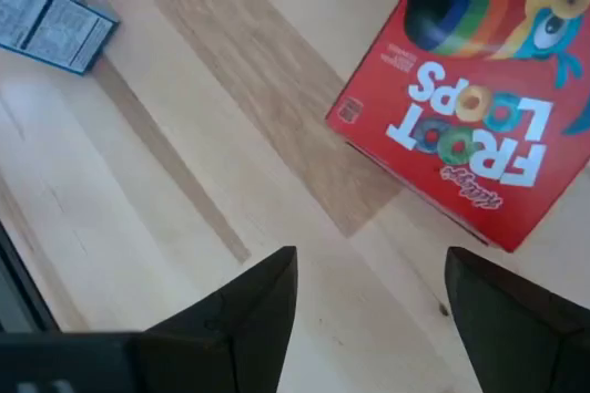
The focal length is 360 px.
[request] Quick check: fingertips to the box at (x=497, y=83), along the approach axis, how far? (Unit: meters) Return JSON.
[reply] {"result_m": 0.013}
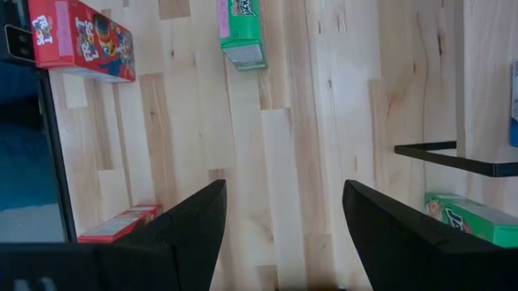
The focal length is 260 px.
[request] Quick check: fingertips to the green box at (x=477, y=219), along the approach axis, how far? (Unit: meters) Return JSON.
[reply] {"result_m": 0.142}
